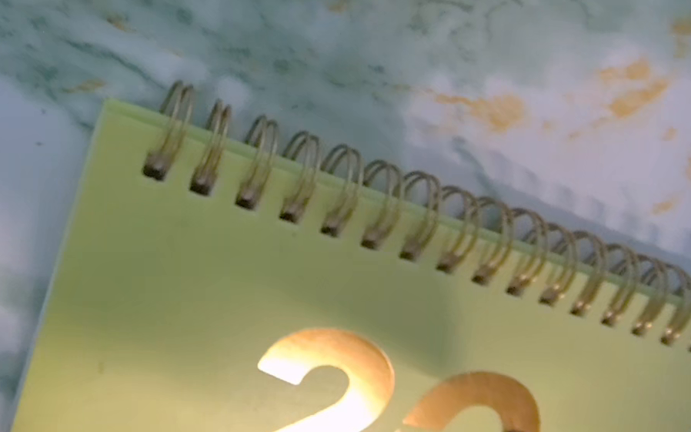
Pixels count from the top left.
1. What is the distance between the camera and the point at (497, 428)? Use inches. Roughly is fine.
The depth is 6 inches.
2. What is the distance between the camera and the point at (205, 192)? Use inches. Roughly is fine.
The depth is 4 inches.
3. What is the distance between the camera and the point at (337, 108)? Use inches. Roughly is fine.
The depth is 4 inches.
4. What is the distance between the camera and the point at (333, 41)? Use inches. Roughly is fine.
The depth is 4 inches.
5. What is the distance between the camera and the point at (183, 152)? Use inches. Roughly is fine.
The depth is 4 inches.
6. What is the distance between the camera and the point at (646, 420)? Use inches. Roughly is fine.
The depth is 6 inches.
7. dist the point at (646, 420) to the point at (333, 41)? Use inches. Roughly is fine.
~5 inches
